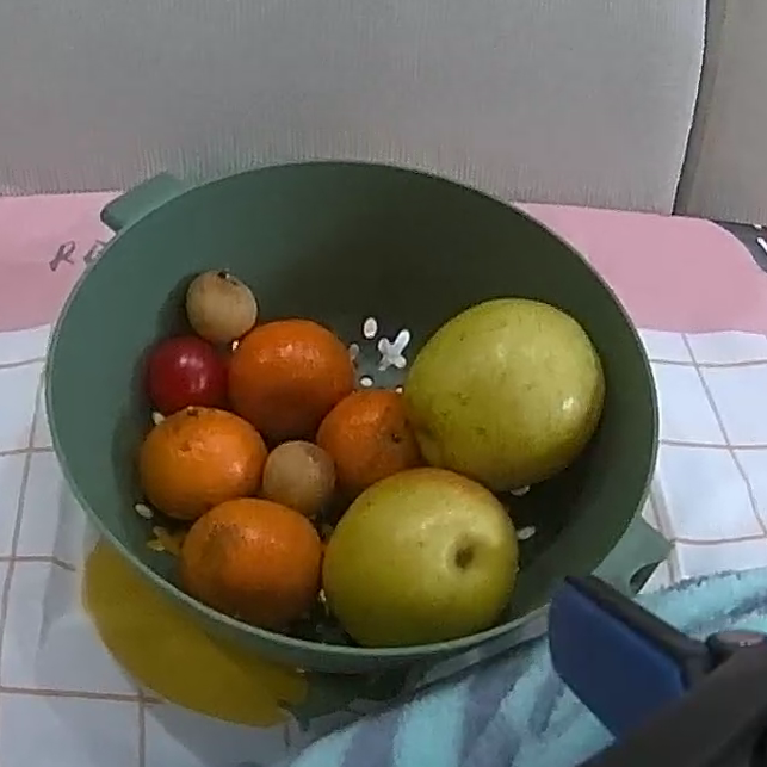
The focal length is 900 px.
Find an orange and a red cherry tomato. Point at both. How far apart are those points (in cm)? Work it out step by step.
Orange: pixel (203, 459), depth ~ 29.3 cm
Red cherry tomato: pixel (183, 367), depth ~ 31.8 cm
Offset in the image plane ~ 3.2 cm
Depth offset = 31.8 - 29.3 = 2.5 cm
Straight-line distance = sqrt(offset in the image plane**2 + depth offset**2) = sqrt(3.2**2 + 2.5**2) = 4.1 cm
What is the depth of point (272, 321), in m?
0.322
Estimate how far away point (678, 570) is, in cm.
31.0
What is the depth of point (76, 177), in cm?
41.6
